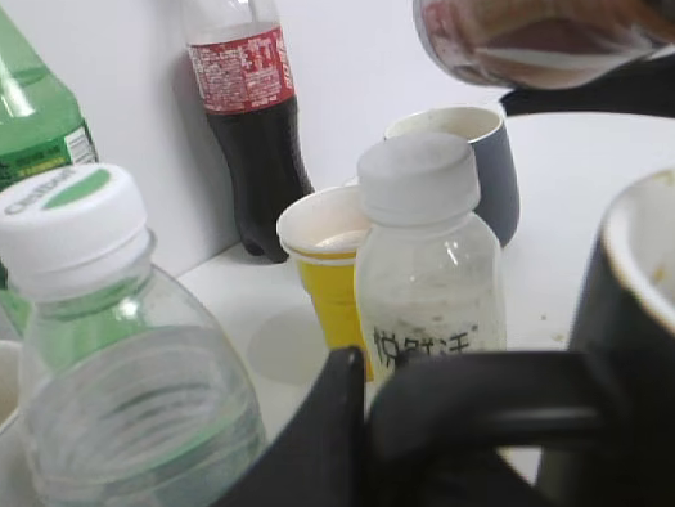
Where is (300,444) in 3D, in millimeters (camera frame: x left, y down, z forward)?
(5, 25, 85)

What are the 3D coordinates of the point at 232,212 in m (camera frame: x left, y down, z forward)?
(0.081, -0.031, 0.488)

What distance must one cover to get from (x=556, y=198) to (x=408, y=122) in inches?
5.06

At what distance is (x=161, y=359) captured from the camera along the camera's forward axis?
15.2cm

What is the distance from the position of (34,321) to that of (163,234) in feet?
1.024

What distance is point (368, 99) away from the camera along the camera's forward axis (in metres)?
0.572

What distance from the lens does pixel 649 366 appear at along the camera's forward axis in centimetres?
6.9

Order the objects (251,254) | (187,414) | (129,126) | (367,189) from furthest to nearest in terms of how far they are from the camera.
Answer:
(251,254) → (129,126) → (367,189) → (187,414)

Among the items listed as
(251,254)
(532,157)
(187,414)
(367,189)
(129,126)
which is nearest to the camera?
(187,414)

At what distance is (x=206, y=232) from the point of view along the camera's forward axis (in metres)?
0.478

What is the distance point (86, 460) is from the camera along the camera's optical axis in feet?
0.495

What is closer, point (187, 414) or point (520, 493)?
point (520, 493)

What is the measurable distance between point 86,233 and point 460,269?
4.37 inches

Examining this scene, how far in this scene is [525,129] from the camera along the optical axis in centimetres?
59.5

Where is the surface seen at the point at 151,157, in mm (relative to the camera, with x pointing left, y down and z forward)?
(126, -65, 434)

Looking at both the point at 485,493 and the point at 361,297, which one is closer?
the point at 485,493

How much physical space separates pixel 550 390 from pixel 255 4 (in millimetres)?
360

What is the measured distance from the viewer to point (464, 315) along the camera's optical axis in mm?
199

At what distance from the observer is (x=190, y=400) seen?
15.6 centimetres

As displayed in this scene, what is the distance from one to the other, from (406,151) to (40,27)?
0.271m

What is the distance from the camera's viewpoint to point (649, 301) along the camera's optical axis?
6.9cm

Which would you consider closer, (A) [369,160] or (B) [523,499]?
(B) [523,499]
